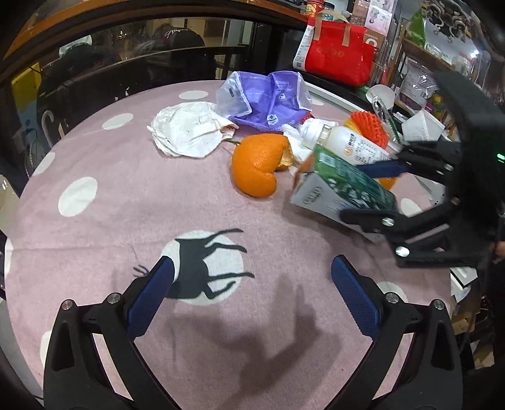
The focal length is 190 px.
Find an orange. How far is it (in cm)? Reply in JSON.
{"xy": [258, 154], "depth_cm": 19.4}
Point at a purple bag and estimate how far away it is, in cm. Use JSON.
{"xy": [264, 103], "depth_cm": 25.8}
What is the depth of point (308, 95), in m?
0.271
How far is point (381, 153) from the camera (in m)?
0.207
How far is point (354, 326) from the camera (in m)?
0.129
